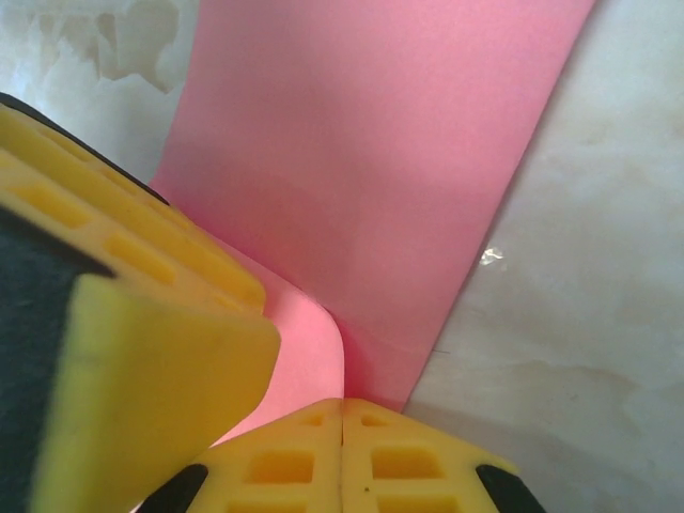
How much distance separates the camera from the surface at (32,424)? 4.0 cm
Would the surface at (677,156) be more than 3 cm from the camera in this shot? yes
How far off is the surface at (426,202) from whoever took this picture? 8.8 cm
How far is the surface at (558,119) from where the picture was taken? 7.7 cm
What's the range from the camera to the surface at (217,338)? 6.0 cm
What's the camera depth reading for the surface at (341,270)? 9.7 cm
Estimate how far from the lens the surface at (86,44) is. 14.2 cm
